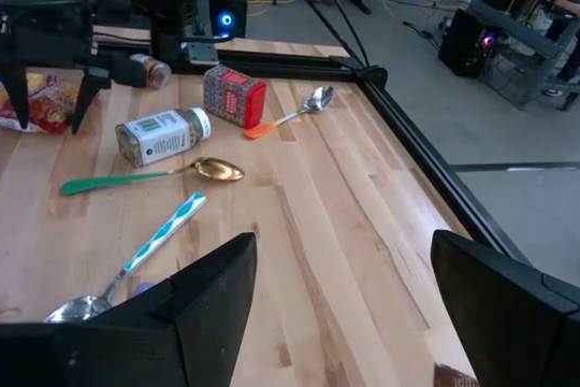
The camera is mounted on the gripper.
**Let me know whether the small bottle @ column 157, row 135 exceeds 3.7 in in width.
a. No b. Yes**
a.

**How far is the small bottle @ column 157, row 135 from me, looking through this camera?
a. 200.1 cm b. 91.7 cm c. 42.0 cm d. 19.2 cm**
c.

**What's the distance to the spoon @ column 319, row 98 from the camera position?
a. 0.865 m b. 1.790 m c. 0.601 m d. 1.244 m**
c.

